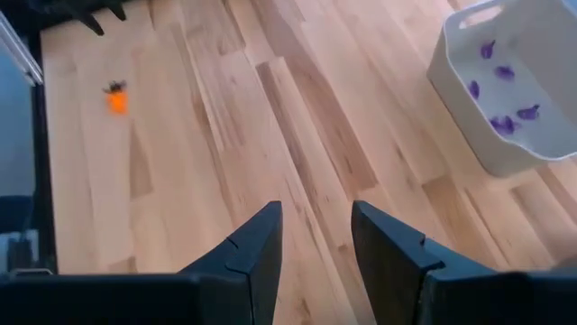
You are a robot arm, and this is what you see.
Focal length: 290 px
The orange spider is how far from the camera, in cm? 43.0 cm from the camera.
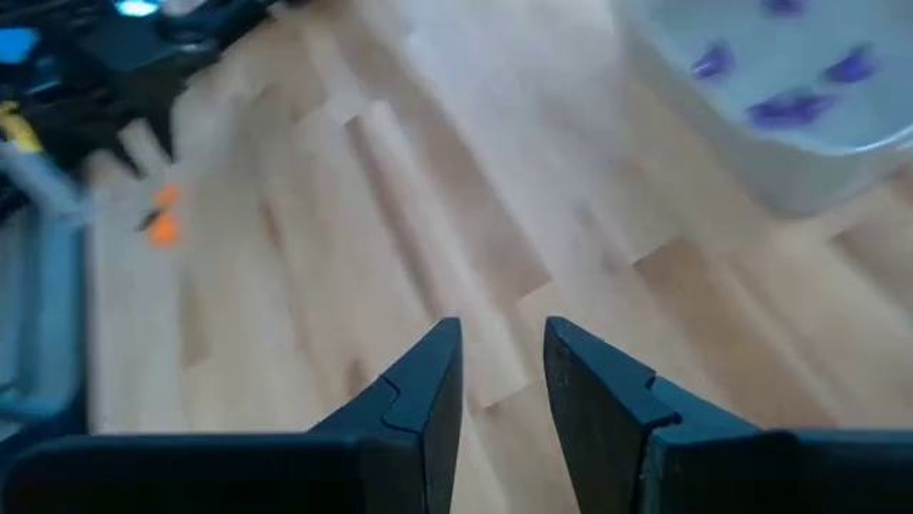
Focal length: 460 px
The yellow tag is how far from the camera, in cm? 32.2 cm from the camera.
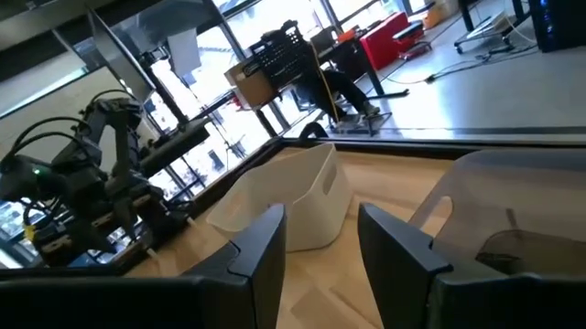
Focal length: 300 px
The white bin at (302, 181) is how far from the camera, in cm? 49.0 cm from the camera.
